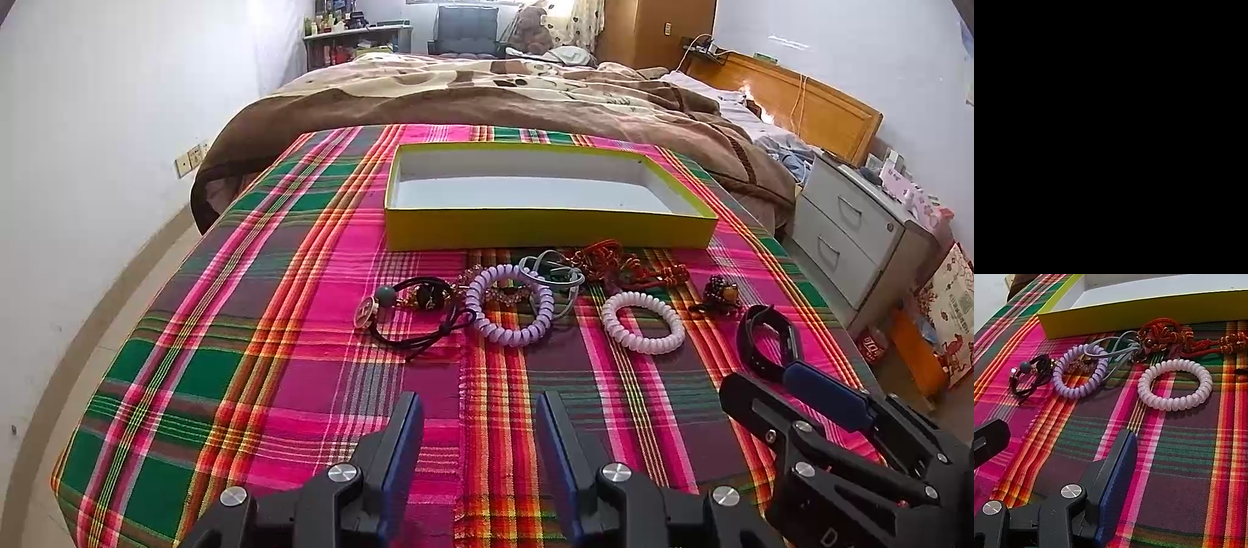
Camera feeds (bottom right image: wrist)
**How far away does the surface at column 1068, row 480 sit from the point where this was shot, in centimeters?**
17.9 centimeters

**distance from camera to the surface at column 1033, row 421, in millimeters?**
229 millimeters

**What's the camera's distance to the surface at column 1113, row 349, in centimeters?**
25.1 centimeters

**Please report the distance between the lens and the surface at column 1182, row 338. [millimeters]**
228 millimeters

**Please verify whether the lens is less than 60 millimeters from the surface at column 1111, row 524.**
no

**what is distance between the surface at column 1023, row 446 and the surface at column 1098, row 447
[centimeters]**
6.5 centimeters

